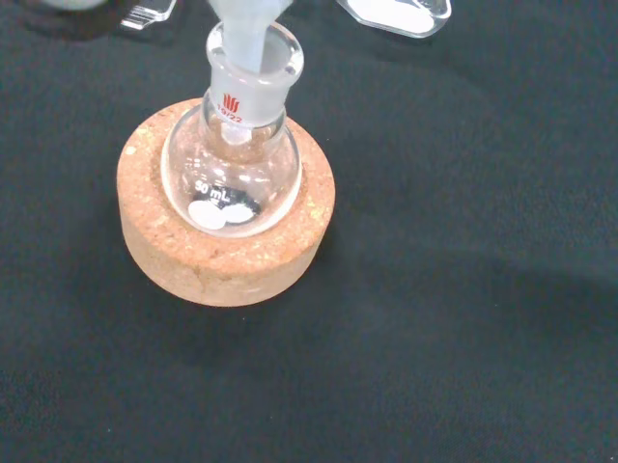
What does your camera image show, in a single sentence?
It shows a small glass flask held in a cork ring on a dark surface, with a whitish funnel-like piece in its neck.
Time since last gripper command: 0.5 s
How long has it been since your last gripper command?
It has been 0.5 seconds since my last gripper command.
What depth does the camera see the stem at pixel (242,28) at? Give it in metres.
0.154 m
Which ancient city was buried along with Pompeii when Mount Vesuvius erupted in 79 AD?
Herculaneum was also buried in that eruption.
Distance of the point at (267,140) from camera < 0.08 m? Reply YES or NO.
NO
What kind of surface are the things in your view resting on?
A black, cloth-like surface
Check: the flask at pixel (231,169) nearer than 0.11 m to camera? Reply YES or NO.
NO
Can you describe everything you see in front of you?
A clear glass round-bottom flask marked 50 mL sits in a round cork ring, with a whitish funnel-like piece in its neck and some white material at the bottom. Parts of a few other objects, including a clear dish-like one holding something white, show along the top edge. The rest of the view is a plain dark surface.
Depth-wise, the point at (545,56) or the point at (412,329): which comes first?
the point at (412,329)
